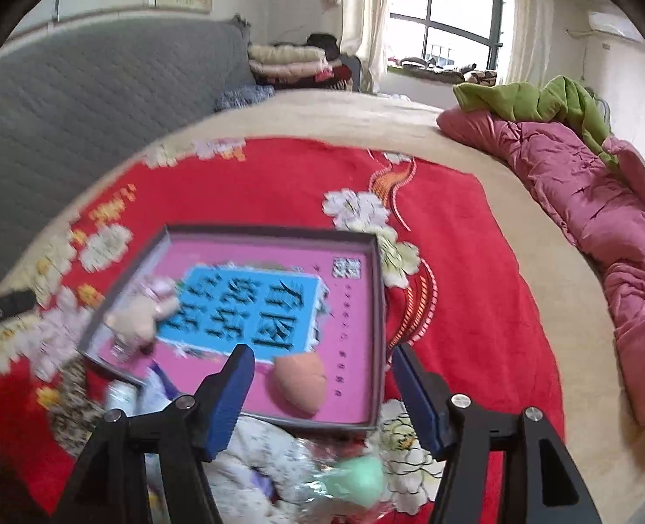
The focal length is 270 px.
Q1. Given 52 cm, is point x=251, y=318 nearer the camera than that?
A1. Yes

Q2. How far from the camera would you say point x=354, y=385 is? Round it.
A2. Around 20 cm

Q3. Of point x=400, y=74 and point x=324, y=223, which is a longer way from the camera?
A3. Point x=400, y=74

Q4. Quick one: depth of point x=175, y=240? Round it.
A4. Around 35 cm

Q5. depth of point x=464, y=80
Round it.
A5. Around 194 cm

Q6. Please report the distance between the lens and point x=372, y=61. Round it.
A6. Around 188 cm

